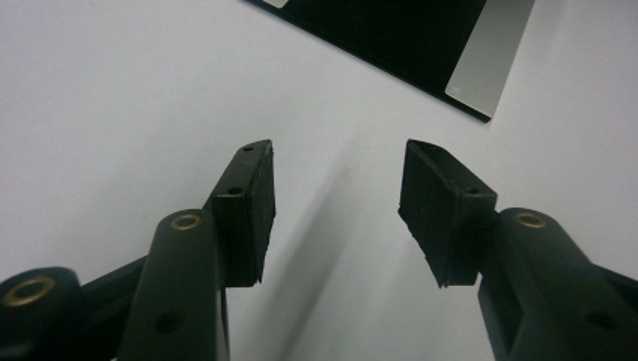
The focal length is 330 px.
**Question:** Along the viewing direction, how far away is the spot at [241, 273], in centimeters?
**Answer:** 8.3 cm

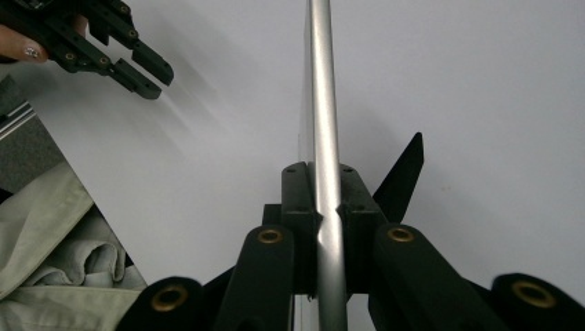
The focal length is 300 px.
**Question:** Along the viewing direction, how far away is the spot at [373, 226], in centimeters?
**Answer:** 7.7 cm

